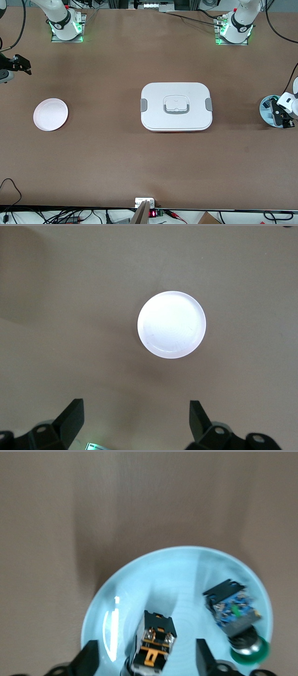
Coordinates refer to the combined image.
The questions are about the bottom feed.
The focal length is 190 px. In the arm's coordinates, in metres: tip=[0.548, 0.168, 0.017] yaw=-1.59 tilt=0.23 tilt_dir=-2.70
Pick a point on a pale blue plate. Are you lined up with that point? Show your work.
Pale blue plate: at (123, 596)
Spot straight below the gripper: (147, 645)
Offset right in the picture ~ -0.020 m
Offset up in the picture ~ 0.035 m
Picture right, in the arm's axes = (cos(yaw), sin(yaw)) = (cos(-1.59), sin(-1.59)) = (-0.019, -1.000)
Picture up, in the arm's axes = (-sin(yaw), cos(yaw)) = (1.000, -0.019)
Move = offset right * picture right + offset up * picture up = -0.020 * (-0.019, -1.000) + 0.035 * (1.000, -0.019) = (0.035, 0.019) m
New position = tip + move = (0.548, 0.168) + (0.035, 0.019) = (0.583, 0.187) m
Distance to move = sqrt(0.035**2 + 0.019**2) = 0.040 m
Lined up (within 0.02 m)? 0.040 >= 0.02, so no
